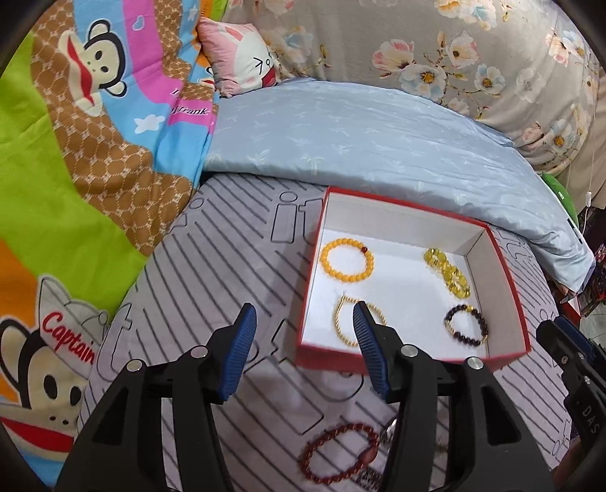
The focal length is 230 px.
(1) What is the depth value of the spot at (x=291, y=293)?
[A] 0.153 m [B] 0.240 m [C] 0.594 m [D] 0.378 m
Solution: B
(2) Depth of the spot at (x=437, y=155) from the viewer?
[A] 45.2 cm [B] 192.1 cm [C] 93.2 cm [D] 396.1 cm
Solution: A
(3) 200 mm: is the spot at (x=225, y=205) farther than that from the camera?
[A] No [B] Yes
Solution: B
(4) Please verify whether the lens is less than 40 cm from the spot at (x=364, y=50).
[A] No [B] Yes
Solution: A
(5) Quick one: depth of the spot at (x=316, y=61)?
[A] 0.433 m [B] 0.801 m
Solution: B
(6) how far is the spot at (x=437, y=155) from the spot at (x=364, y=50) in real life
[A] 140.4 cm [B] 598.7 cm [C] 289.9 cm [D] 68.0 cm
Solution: D
